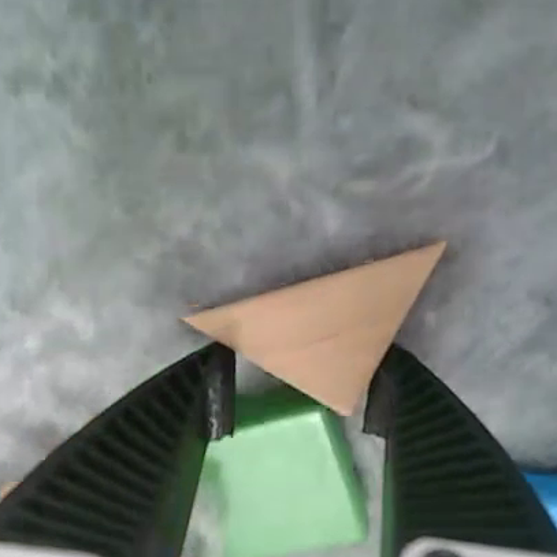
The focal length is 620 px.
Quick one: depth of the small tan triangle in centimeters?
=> ~11.0 cm
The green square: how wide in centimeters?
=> ~2.9 cm
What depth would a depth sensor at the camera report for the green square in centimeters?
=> ~12.9 cm
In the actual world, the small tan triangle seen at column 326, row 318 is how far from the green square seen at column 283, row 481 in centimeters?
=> ~4.1 cm
